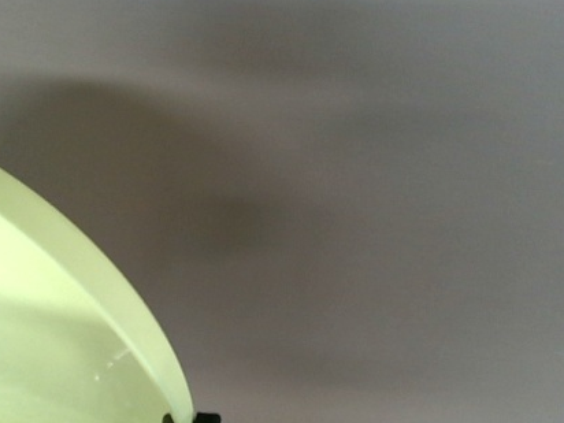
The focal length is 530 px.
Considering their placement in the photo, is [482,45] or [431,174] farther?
[431,174]

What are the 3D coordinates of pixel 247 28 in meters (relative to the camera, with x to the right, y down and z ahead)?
(-0.017, -0.087, 0.259)

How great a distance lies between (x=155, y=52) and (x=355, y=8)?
0.10m

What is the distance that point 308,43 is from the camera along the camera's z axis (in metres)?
0.26

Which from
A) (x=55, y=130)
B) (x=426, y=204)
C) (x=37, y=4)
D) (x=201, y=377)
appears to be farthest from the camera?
(x=201, y=377)

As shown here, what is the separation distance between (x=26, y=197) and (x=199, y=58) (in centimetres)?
16.3

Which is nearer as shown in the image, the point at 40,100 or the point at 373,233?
the point at 40,100

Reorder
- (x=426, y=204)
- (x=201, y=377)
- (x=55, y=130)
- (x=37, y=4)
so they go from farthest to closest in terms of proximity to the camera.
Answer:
(x=201, y=377) → (x=426, y=204) → (x=55, y=130) → (x=37, y=4)

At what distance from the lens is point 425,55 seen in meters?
0.27

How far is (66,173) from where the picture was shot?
0.926 feet

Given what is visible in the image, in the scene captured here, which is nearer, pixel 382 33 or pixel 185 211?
pixel 382 33

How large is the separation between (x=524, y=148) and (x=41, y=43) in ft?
0.82

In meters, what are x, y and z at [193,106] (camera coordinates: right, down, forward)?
(-0.045, -0.053, 0.272)

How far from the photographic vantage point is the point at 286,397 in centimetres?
35.0

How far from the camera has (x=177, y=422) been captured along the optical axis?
0.451 ft

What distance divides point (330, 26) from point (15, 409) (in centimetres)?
21.5

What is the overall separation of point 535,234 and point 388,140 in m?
0.10

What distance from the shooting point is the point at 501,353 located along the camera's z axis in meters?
0.34

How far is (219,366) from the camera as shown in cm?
33.7

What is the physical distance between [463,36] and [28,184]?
0.24 meters

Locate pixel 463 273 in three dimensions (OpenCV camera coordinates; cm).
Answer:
(10.5, 3.6, 31.7)

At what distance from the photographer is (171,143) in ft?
0.92

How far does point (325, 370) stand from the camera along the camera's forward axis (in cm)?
34.2
